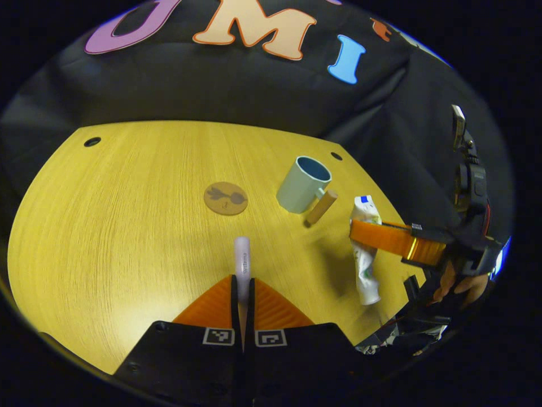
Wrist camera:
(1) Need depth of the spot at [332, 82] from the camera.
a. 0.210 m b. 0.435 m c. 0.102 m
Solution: b
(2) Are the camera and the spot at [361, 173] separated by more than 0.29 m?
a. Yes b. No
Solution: a
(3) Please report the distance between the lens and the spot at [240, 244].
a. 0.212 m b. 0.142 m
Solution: b
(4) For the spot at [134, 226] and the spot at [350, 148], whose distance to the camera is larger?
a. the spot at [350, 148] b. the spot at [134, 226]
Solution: a
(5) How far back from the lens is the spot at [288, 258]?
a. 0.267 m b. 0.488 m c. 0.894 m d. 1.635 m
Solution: a
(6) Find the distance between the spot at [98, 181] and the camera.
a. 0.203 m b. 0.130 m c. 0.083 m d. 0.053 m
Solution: a
